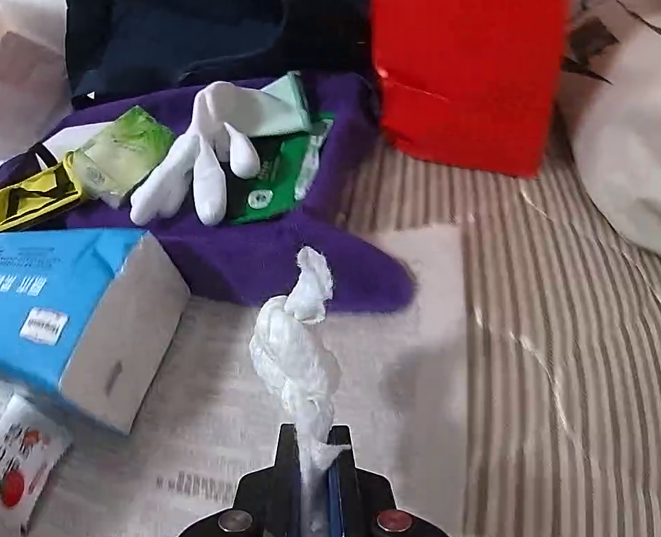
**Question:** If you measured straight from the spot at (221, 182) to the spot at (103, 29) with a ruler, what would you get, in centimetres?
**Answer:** The distance is about 35.1 cm.

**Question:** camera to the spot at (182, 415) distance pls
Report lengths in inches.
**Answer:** The depth is 7.0 in.

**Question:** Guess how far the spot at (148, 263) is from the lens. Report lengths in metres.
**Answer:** I'd say 0.186 m.

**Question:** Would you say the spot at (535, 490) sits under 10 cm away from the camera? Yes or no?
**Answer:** no

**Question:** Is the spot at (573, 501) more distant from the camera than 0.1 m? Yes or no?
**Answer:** yes

